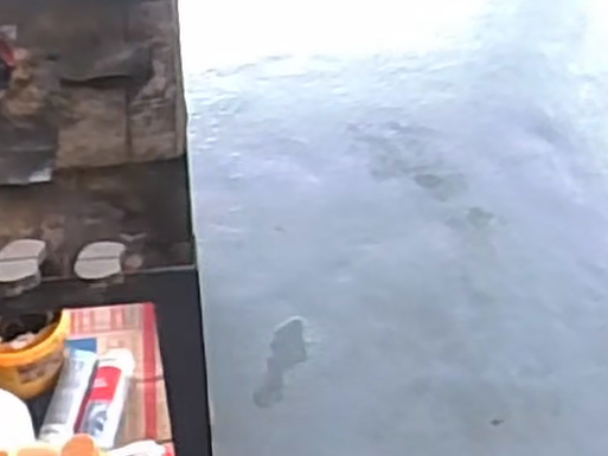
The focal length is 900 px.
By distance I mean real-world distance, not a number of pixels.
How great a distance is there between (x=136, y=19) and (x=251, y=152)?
0.957 m

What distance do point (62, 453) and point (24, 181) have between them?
44.5 cm

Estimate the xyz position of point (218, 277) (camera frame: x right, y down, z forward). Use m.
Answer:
(-0.166, 0.097, 1.745)

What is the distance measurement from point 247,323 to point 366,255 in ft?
0.993

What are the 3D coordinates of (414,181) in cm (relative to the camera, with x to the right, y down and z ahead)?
(25.3, -10.6, 206.9)

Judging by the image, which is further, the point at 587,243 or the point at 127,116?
the point at 587,243

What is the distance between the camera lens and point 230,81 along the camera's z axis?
2.300m

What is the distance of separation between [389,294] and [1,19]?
939 millimetres

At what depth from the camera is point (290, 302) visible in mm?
1779

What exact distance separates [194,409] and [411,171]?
1167mm

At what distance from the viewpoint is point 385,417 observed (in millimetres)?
1674

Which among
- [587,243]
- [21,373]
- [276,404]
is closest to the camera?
[21,373]

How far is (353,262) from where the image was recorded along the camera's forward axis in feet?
6.117

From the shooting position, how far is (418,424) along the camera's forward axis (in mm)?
1660

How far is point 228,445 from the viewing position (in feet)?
5.363

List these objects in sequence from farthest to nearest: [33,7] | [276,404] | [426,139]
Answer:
[426,139] → [276,404] → [33,7]

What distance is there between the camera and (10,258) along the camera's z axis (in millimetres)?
862

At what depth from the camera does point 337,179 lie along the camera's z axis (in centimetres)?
207.2

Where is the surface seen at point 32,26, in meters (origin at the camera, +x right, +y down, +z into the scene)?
(-0.358, -0.266, 1.178)

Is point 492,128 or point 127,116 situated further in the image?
point 492,128

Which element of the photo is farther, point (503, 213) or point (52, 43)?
point (503, 213)

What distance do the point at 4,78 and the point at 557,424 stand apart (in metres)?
1.178

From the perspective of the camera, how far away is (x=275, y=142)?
83.92 inches
